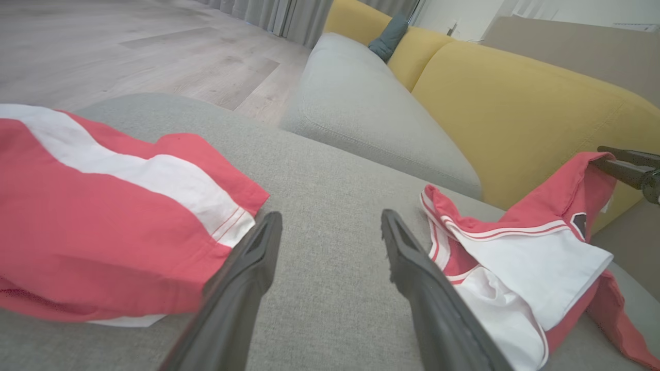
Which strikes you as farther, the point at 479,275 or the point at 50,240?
the point at 479,275

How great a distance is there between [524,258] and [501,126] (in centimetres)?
64.4

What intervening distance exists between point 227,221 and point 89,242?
0.07 m

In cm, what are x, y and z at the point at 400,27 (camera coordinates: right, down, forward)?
(57.7, -138.0, 202.1)

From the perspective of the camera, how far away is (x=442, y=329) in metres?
0.06

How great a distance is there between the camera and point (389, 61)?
2.13m

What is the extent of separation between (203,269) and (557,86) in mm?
891

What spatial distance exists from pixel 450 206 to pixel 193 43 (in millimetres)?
2080

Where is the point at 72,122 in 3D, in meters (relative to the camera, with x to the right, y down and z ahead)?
(-0.210, -0.061, 0.195)

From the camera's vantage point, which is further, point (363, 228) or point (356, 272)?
point (363, 228)

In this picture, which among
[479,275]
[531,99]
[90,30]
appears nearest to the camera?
[479,275]

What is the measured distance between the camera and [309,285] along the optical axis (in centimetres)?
19.1

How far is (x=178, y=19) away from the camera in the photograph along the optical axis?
81.41 inches

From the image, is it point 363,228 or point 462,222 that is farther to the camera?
point 462,222

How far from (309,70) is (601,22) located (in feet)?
4.65

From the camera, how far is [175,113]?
324 mm

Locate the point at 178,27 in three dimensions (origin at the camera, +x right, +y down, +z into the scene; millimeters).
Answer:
(-1173, -1312, 1887)

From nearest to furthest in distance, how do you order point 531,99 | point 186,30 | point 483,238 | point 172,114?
point 483,238
point 172,114
point 531,99
point 186,30

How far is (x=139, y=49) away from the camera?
1.31 metres

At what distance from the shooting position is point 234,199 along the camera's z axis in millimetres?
198

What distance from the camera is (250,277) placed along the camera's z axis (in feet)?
0.25

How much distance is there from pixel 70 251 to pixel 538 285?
0.35m

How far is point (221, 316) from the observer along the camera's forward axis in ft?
0.20
